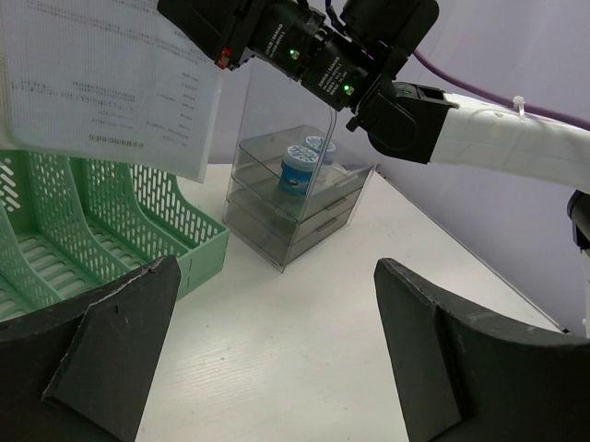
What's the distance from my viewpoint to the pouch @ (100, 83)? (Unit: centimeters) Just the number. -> 38.1
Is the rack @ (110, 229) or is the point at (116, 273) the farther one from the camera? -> rack @ (110, 229)
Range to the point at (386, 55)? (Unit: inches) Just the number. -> 12.1
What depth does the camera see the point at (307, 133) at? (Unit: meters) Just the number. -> 0.529
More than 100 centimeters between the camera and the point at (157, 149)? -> nope
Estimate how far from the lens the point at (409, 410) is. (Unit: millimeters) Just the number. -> 108
